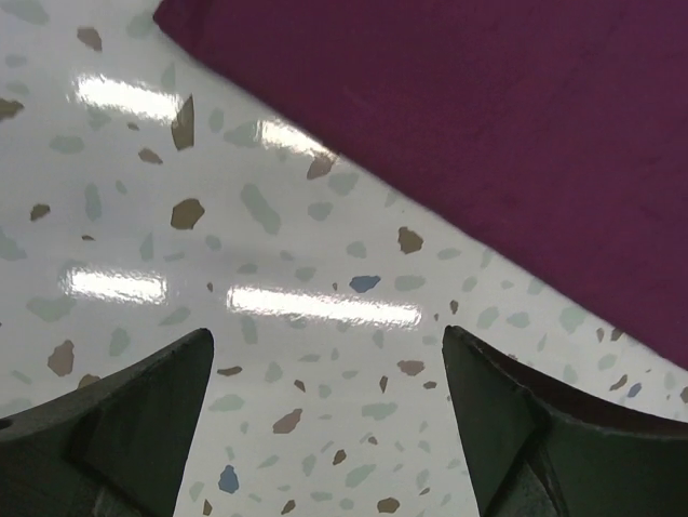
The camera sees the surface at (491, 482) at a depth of 9.9 cm.
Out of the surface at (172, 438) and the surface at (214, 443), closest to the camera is the surface at (172, 438).
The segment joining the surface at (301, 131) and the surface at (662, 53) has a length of 24.2 cm.
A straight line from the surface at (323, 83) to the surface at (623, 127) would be 20.1 cm long.
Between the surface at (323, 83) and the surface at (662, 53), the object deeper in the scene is the surface at (662, 53).
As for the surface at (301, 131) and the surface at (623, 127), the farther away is the surface at (623, 127).
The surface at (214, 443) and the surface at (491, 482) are 20.5 cm apart.
